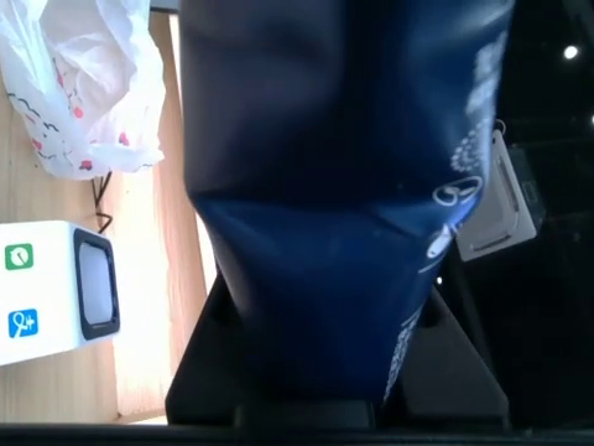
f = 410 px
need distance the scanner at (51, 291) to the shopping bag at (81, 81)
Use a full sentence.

The segment joining the scanner at (51, 291) and the shopping bag at (81, 81) has a length of 37.6 centimeters.

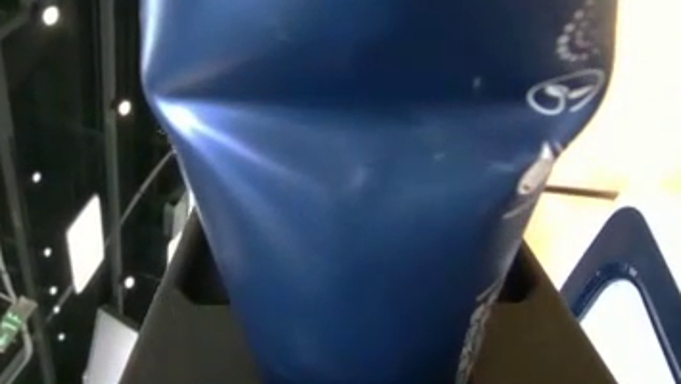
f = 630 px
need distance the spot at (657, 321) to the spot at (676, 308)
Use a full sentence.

The segment joining the spot at (657, 321) and the spot at (676, 308) has a length of 0.6 centimeters.

